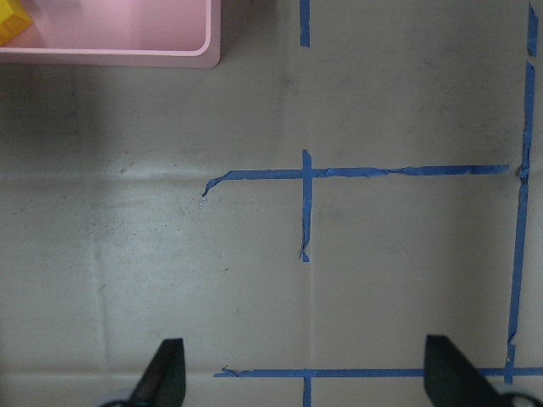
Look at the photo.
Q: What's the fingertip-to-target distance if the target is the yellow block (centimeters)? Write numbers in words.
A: Forty-three centimetres
